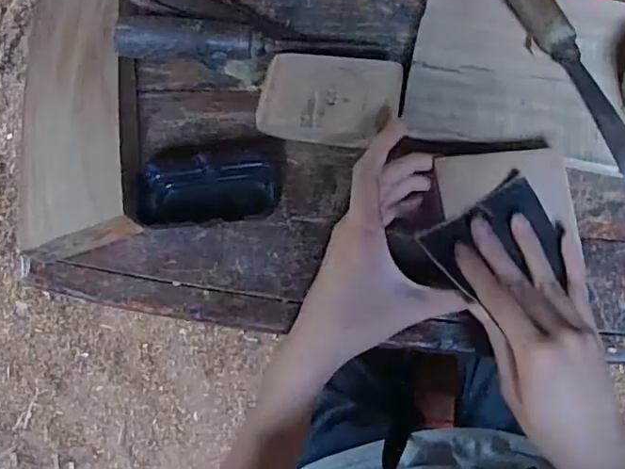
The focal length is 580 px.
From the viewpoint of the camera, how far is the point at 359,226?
0.353m

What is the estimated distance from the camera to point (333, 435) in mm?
626

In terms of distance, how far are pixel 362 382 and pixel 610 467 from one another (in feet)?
1.303

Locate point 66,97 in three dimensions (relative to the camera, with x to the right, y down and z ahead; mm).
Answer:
(-209, -111, 444)

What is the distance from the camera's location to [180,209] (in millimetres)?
433

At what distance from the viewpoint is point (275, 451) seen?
38.6 cm

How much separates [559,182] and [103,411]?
1.250 meters

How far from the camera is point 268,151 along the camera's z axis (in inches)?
17.54

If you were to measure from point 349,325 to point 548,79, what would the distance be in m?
0.243

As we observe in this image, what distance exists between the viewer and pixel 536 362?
0.303 meters

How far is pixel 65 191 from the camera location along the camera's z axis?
41.8cm

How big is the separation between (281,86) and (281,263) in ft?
0.427

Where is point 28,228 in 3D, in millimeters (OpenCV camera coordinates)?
(-224, -2, 414)

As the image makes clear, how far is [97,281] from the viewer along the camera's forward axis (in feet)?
1.417

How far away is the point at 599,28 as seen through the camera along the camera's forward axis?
1.363ft

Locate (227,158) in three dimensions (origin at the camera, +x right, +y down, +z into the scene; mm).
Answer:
(-67, -58, 444)
